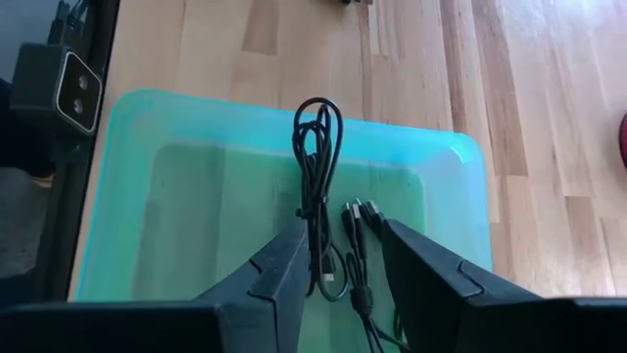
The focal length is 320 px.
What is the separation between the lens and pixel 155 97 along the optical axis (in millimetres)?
195

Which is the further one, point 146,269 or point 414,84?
point 414,84

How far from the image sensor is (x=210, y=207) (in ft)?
0.802

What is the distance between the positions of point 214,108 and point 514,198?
0.296 meters

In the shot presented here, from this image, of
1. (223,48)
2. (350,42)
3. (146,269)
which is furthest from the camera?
(350,42)

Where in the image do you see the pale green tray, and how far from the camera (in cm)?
(196,196), 24.4 cm

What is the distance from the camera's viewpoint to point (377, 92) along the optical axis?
1.006 feet

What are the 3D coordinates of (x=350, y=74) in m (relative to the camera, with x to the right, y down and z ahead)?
(0.030, -0.099, 0.304)

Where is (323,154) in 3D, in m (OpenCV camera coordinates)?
(0.003, -0.015, 0.205)

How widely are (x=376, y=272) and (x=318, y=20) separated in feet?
0.794

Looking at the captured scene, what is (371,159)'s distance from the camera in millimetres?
286

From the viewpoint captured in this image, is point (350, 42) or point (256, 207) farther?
point (350, 42)

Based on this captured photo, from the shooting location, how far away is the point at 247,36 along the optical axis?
0.286 metres

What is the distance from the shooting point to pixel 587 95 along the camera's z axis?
37.9 centimetres

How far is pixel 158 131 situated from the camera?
0.240 metres

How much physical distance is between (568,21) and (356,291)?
1.449 feet

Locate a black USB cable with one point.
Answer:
[318,168]

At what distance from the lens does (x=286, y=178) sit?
0.868 ft

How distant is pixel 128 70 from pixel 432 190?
0.919 feet
